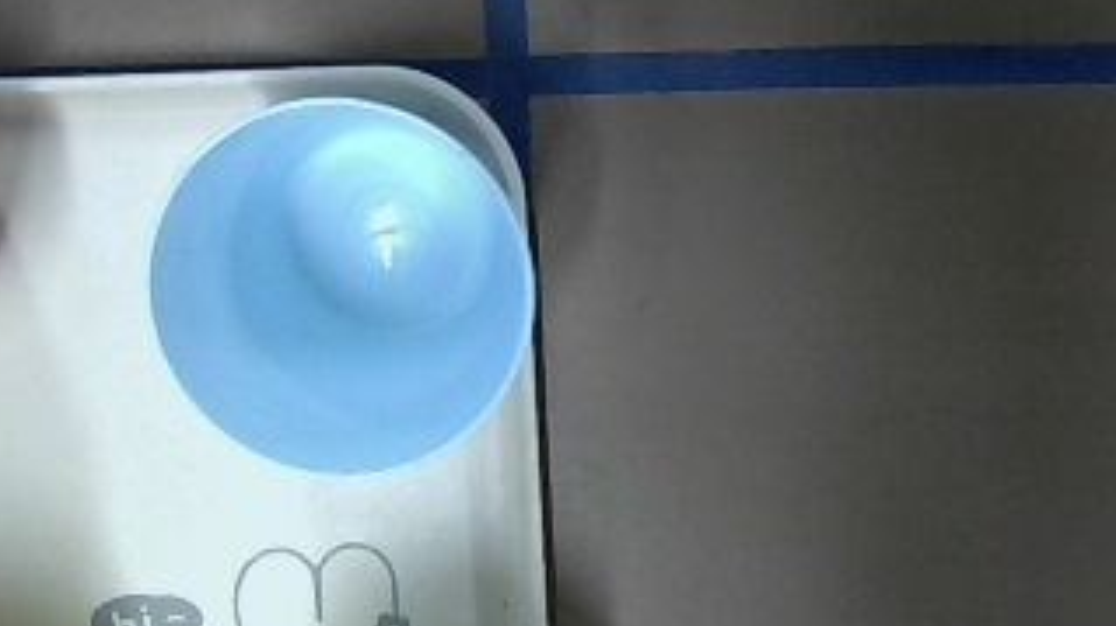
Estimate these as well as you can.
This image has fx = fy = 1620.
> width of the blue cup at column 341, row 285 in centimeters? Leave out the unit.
7.7
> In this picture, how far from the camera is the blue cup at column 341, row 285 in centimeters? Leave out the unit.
39.9
